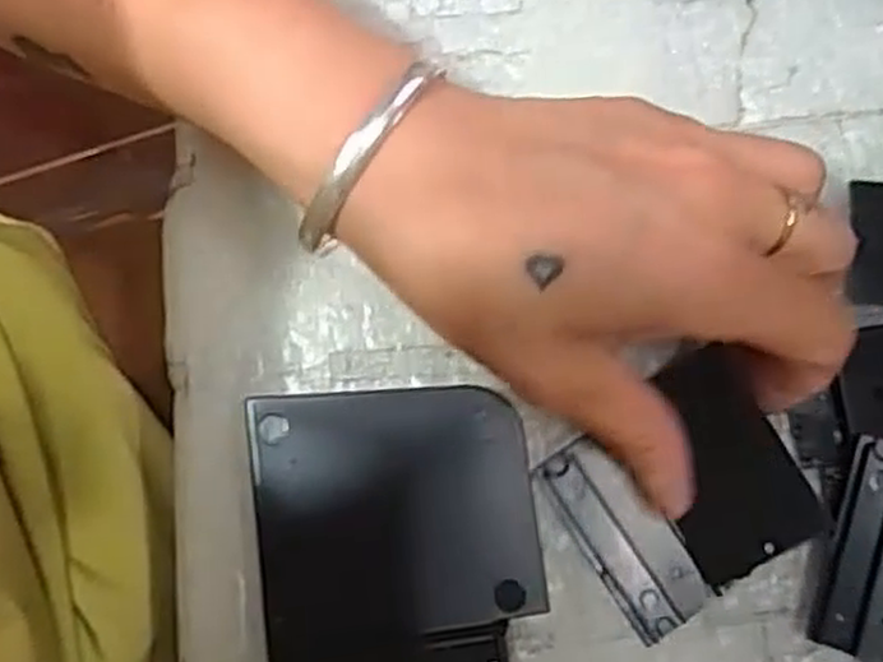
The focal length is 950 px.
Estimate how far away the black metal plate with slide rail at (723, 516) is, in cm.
25.8
